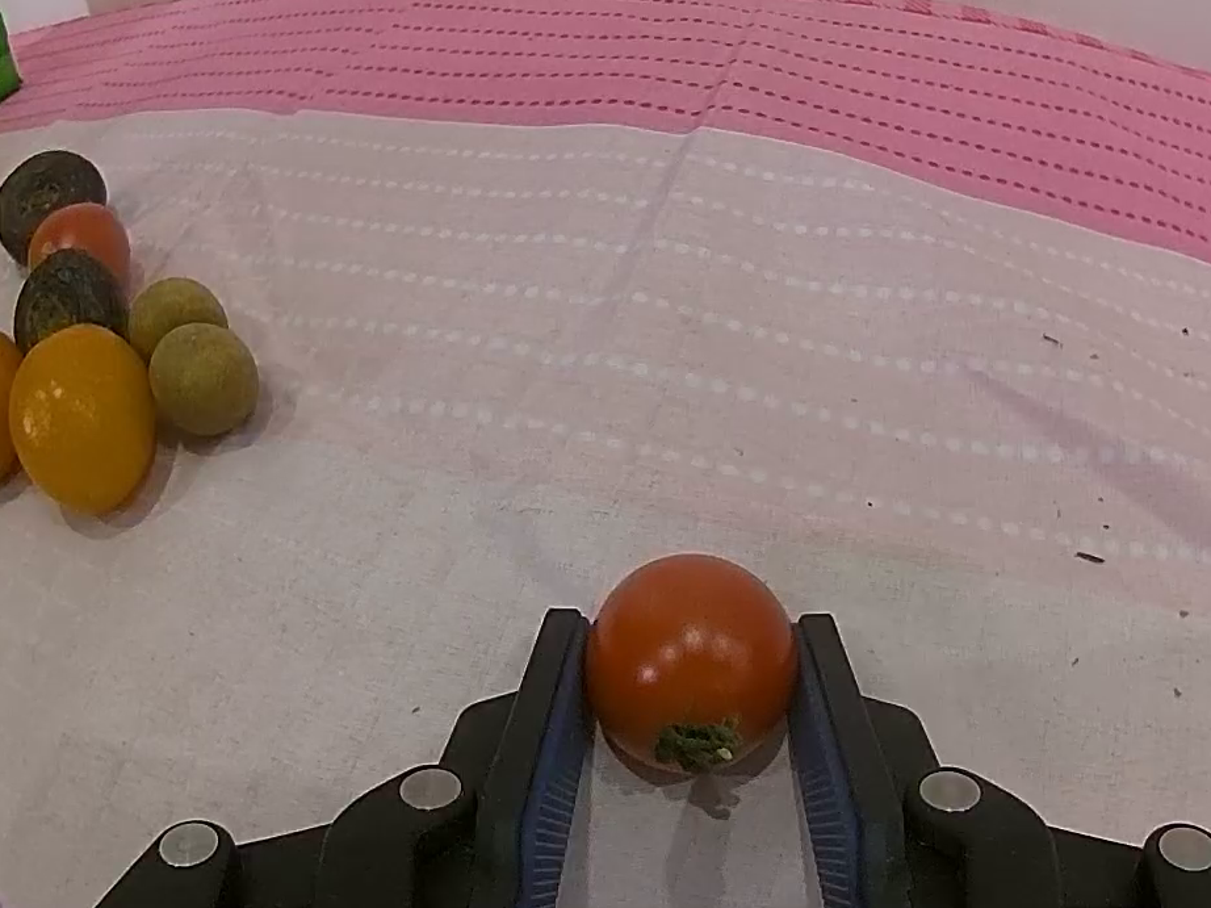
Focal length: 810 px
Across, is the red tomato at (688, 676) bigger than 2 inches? No
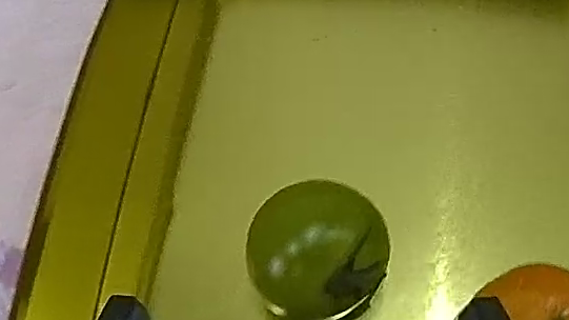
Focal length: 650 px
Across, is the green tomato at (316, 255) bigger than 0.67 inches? Yes
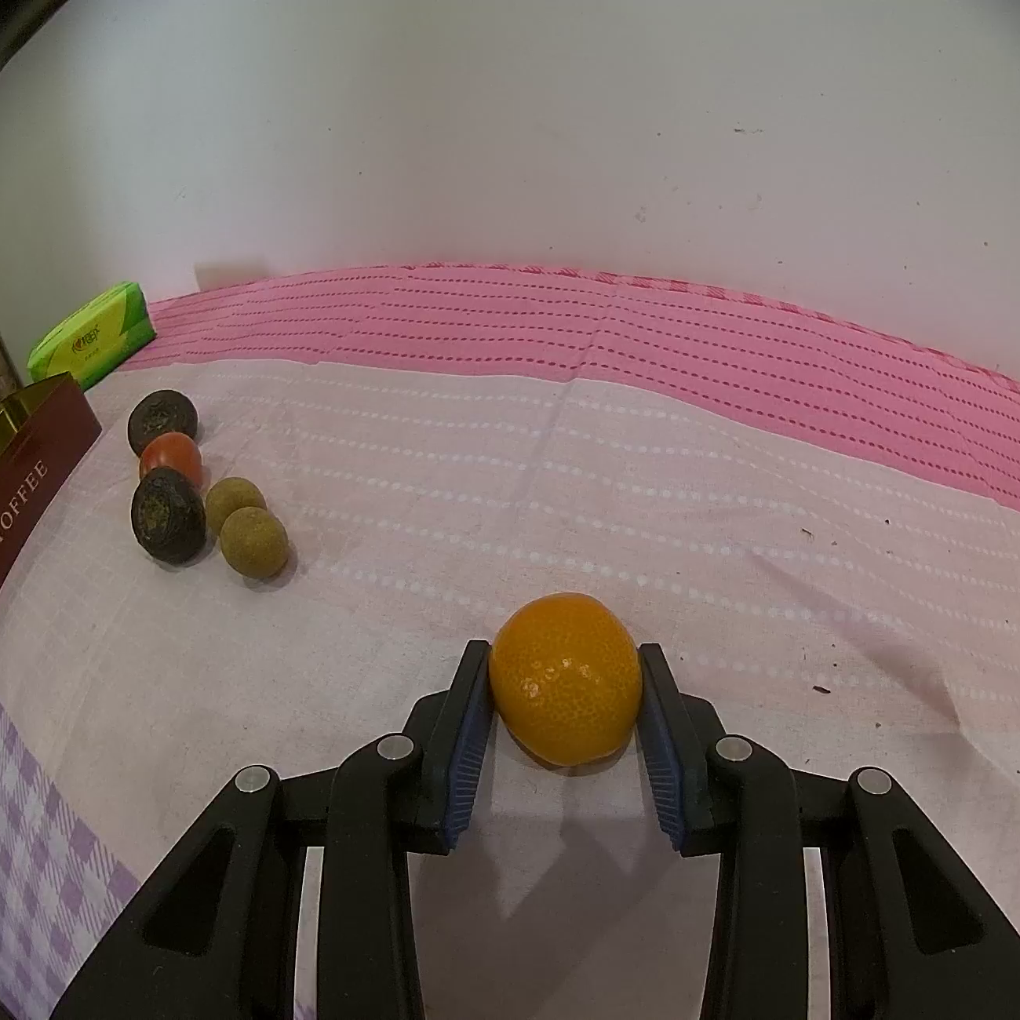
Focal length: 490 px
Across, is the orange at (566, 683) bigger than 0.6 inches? Yes
